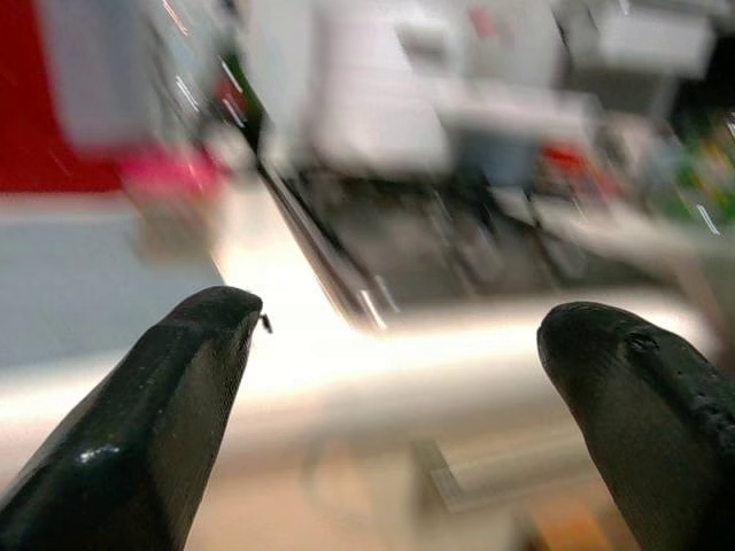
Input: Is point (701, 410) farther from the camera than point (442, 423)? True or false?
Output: False
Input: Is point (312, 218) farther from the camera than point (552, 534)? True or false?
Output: True
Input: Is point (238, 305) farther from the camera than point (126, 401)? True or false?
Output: True
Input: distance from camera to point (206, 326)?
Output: 7.4 centimeters
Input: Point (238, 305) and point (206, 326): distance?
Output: 1.2 centimeters
